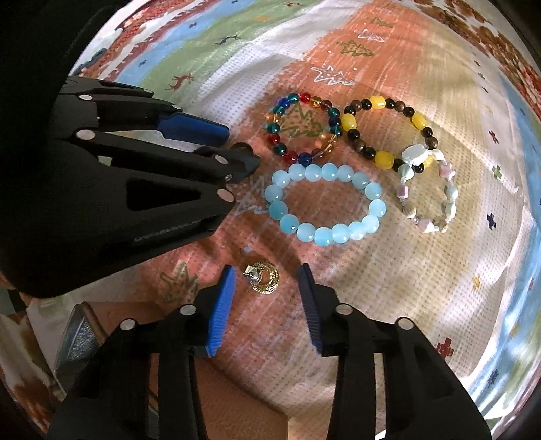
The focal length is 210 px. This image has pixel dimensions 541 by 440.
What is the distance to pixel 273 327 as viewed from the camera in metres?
0.12

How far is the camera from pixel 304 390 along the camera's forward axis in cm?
10.3

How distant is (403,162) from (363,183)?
37 millimetres

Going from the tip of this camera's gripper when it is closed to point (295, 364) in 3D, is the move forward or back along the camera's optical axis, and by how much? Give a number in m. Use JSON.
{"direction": "back", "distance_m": 0.020}

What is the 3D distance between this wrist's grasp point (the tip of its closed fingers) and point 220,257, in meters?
0.04

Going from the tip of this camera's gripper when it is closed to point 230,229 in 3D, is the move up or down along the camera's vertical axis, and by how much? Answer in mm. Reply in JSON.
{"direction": "up", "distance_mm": 31}

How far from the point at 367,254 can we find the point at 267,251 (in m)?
0.06

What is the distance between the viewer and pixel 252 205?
0.14 meters

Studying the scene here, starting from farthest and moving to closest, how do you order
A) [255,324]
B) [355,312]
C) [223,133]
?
[223,133] > [255,324] > [355,312]

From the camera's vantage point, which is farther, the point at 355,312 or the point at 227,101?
the point at 227,101

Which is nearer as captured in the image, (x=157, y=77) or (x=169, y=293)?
(x=169, y=293)

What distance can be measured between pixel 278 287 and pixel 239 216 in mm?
52

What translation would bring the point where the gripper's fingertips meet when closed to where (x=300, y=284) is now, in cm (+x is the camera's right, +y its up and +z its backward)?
(1.6, 0.1, 1.5)

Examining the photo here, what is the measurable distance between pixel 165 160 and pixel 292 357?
0.418 feet

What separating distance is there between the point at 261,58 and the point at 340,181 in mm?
158

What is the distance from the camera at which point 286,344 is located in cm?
11.4

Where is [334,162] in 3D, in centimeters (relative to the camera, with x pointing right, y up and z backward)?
(4.5, 4.1, -13.6)

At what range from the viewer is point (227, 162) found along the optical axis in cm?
9.9

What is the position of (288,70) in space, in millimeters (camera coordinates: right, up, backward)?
(18, 143, -159)

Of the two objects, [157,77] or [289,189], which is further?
[157,77]

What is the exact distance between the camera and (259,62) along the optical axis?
0.543ft

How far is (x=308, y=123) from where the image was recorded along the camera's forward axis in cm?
14.4

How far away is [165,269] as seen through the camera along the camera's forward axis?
134 mm

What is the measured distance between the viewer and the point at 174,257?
0.14 metres

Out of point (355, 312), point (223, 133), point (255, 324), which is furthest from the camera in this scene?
point (223, 133)

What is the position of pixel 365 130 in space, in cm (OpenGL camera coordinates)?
(7.4, 7.0, -13.7)

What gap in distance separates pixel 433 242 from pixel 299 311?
106mm
